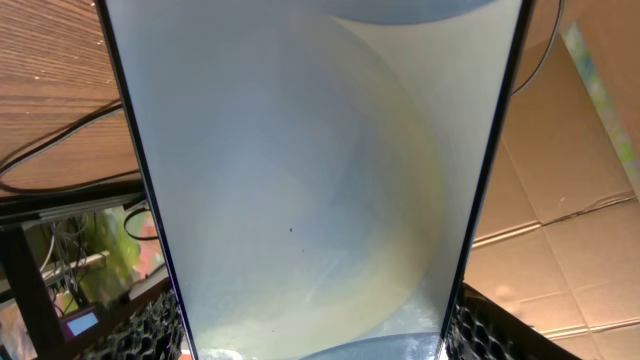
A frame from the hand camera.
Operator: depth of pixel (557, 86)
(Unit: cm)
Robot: 81.8 cm
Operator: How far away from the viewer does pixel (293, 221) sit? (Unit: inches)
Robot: 3.0 in
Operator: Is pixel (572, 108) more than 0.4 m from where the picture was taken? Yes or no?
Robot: Yes
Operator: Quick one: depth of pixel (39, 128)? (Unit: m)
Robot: 0.224 m
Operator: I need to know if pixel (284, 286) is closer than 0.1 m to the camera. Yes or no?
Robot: Yes
